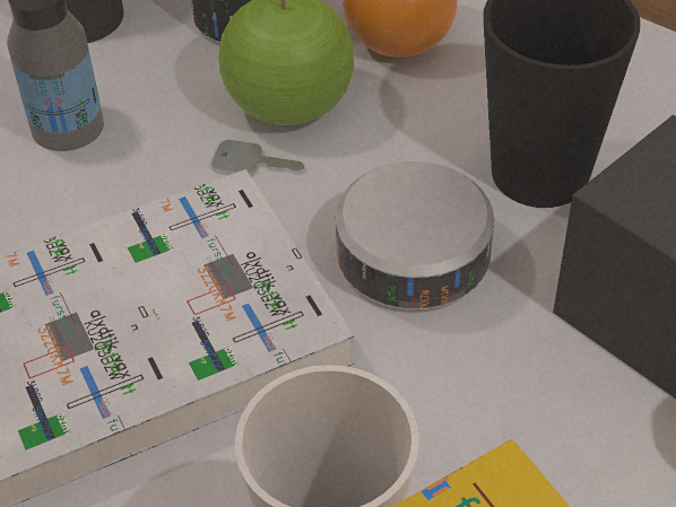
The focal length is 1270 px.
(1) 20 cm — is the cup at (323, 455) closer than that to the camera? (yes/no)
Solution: no
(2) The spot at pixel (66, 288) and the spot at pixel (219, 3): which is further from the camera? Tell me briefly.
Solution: Looks like the spot at pixel (219, 3).
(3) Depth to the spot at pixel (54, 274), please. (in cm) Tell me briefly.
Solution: It's about 66.6 cm away.
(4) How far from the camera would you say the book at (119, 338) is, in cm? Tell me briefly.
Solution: Approximately 63.7 cm.
